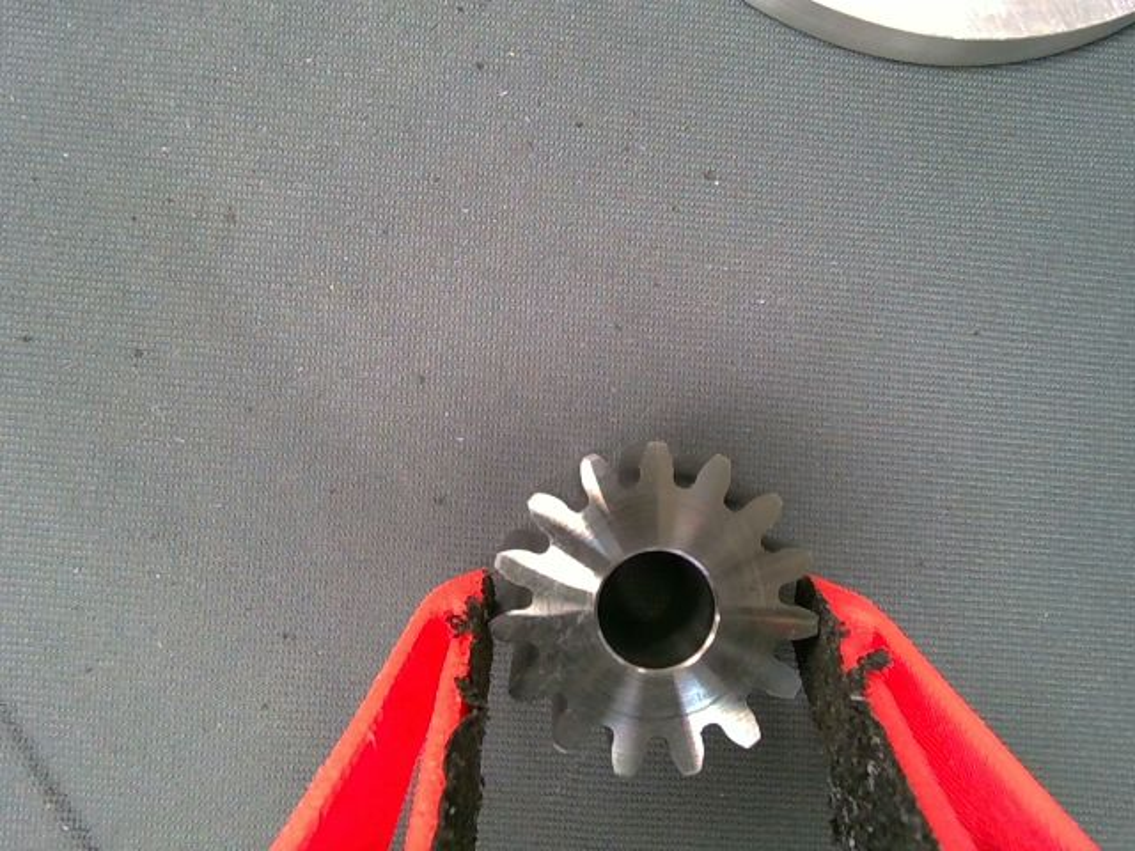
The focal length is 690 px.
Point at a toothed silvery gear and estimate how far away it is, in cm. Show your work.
Position in the image: (657, 619)
Edge pixels: (654, 444), (654, 738)
Size in the image = 738 - 444 = 294 px
Actual size ≈ 3.7 cm
Depth = focal length · actual size / size in the image = 690 · 3.7 / 294 = 8.7 cm
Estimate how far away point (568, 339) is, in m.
0.11
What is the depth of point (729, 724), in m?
0.08
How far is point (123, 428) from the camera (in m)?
0.10
